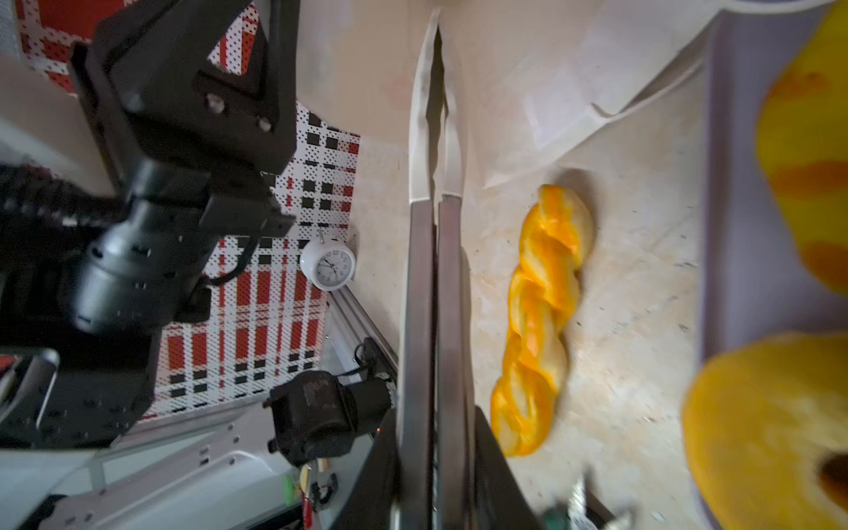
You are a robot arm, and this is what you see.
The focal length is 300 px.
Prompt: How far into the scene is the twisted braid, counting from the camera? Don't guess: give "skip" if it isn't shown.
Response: about 0.205 metres

